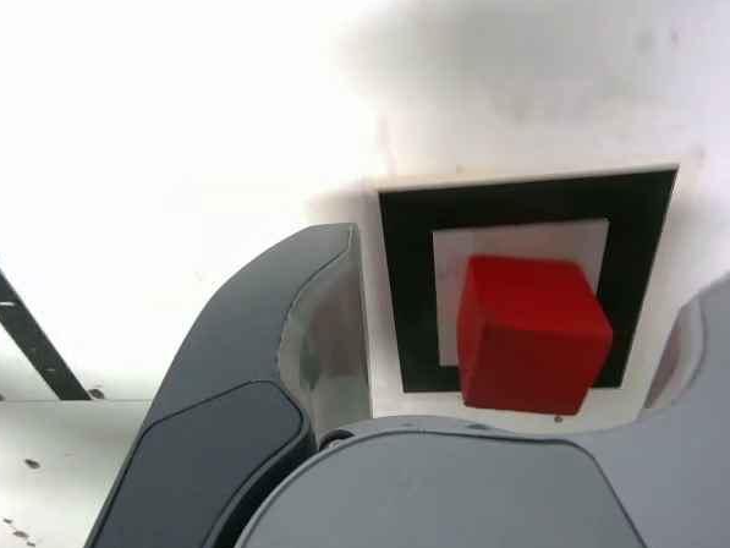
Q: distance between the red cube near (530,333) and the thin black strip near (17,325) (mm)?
about 232 millimetres
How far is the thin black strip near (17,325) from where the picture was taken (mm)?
about 225 millimetres
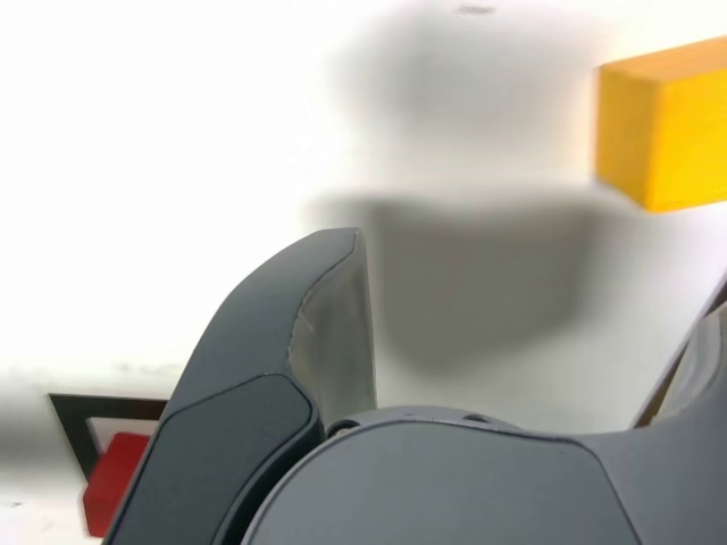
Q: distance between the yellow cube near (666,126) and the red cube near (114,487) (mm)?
about 283 millimetres
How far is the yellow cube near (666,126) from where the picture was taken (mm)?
about 125 millimetres
